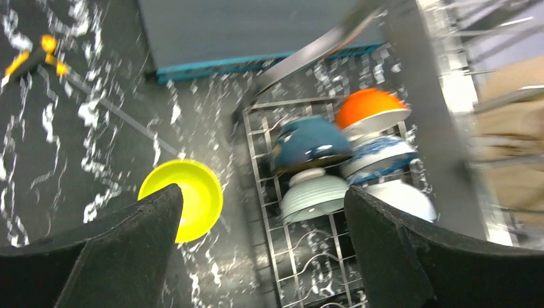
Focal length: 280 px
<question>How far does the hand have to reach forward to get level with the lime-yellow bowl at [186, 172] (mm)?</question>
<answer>The along-axis distance from the fingertips to the lime-yellow bowl at [186, 172] works out to 166 mm.</answer>
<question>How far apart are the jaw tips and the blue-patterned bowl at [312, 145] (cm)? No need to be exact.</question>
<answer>Distance from the claw tips to the blue-patterned bowl at [312, 145] is estimated at 22 cm.</answer>
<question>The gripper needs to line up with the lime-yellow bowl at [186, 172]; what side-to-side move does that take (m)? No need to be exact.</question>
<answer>Measured left/right from the fingertips, the lime-yellow bowl at [186, 172] sits 0.12 m to the left.</answer>
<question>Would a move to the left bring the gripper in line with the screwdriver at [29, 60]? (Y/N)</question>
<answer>Y</answer>
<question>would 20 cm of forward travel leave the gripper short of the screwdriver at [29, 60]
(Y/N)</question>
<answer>Y</answer>
